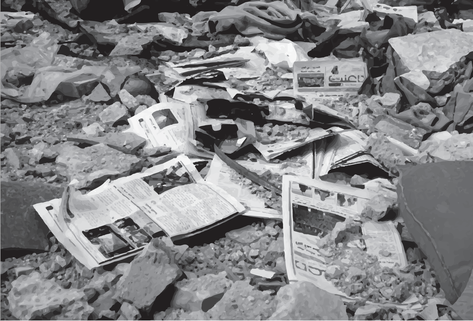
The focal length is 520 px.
Camera-to-large rock at (94, 163) range? Answer: The camera is 1.62 m from the large rock at (94, 163).
The large rock at (94, 163) — how long is it? Answer: Approximately 0.26 m.
What's the straight distance from the rubble at (154, 274) over to the folded newspaper at (138, 211)? Answer: Somewhere around 0.25 m.
